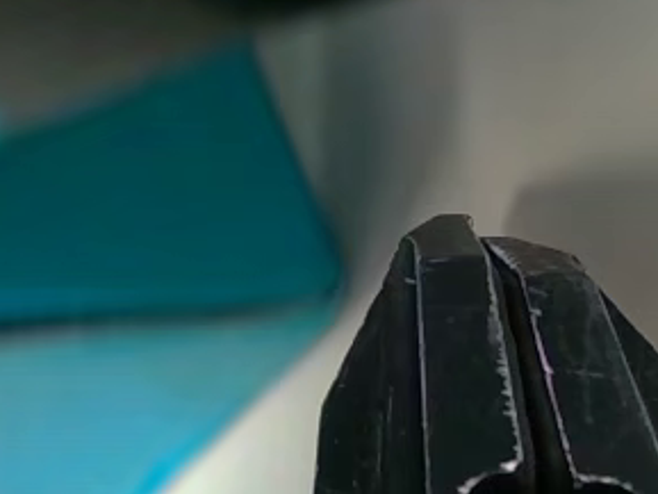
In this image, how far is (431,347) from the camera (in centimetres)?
6.8

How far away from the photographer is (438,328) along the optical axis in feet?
0.23

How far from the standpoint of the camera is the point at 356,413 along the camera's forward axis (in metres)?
0.07

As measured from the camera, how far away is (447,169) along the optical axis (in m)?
0.11

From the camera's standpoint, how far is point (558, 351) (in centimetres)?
6.8

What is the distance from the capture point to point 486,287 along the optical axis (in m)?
0.07

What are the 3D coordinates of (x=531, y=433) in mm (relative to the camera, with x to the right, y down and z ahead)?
(15, 13, 64)

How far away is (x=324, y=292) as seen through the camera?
10.9 cm

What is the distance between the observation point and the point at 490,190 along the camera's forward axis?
0.346 feet

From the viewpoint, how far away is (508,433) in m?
0.06
